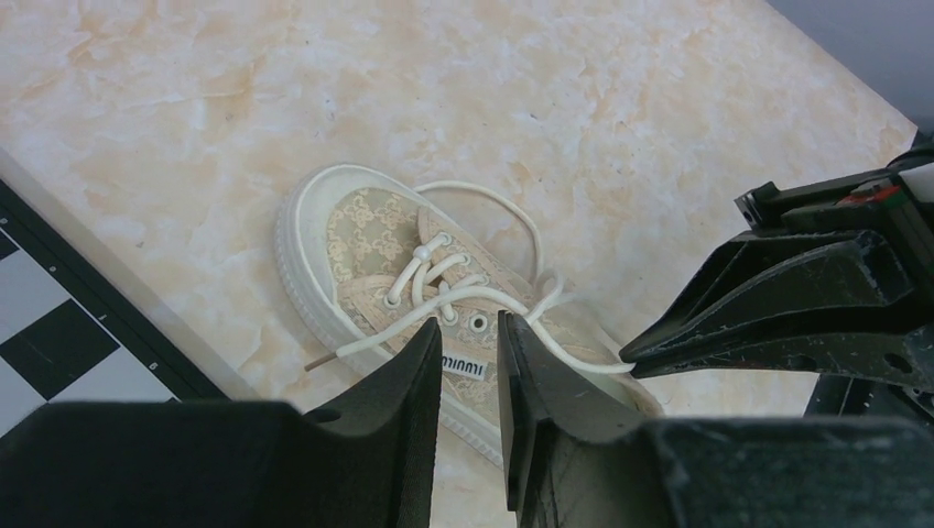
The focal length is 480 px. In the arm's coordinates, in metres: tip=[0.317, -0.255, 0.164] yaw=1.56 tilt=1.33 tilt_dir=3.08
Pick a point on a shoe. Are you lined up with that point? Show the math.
Shoe: pixel (364, 237)
Going straight down, the gripper lands at: (416, 403)
Offset right in the picture ~ -0.040 m
Offset up in the picture ~ 0.080 m
Picture right, in the arm's axes = (cos(yaw), sin(yaw)) = (cos(1.56), sin(1.56)) = (0.011, 1.000)
Picture up, in the arm's axes = (-sin(yaw), cos(yaw)) = (-1.000, 0.011)
Move = offset right * picture right + offset up * picture up = -0.040 * (0.011, 1.000) + 0.080 * (-1.000, 0.011) = (-0.080, -0.039) m
New position = tip + move = (0.317, -0.255) + (-0.080, -0.039) = (0.237, -0.294) m
Distance to move = sqrt((-0.080)**2 + (-0.039)**2) = 0.089 m
Lined up (within 0.02 m)? 0.089 >= 0.02, so no
